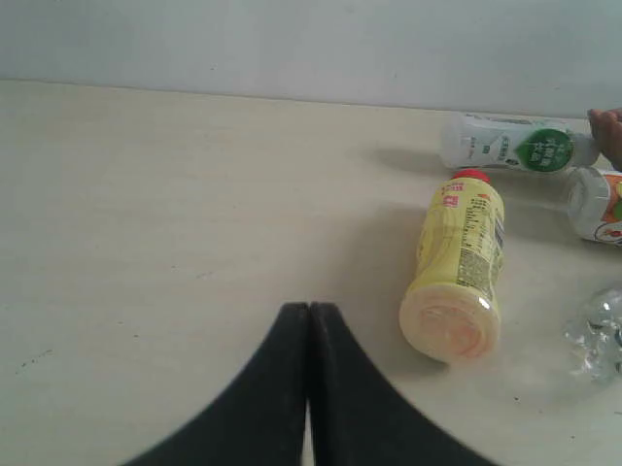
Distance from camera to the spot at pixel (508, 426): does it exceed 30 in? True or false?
False
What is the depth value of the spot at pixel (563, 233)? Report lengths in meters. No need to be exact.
0.48
